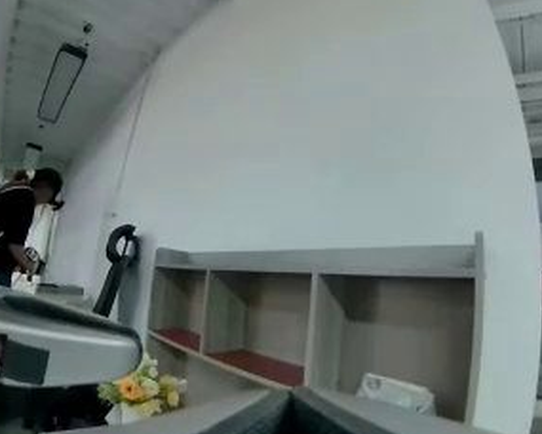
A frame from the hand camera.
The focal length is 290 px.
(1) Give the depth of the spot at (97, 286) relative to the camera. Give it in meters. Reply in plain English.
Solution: The camera is separated from the spot at (97, 286) by 1.627m.
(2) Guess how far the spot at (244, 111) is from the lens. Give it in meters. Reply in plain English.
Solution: The estimated depth of the spot at (244, 111) from the camera is 0.961m.
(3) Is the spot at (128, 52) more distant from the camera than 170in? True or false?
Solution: false
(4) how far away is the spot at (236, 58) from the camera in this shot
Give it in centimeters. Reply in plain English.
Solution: The estimated depth of the spot at (236, 58) from the camera is 111.6cm.
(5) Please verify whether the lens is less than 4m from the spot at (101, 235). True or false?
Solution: true
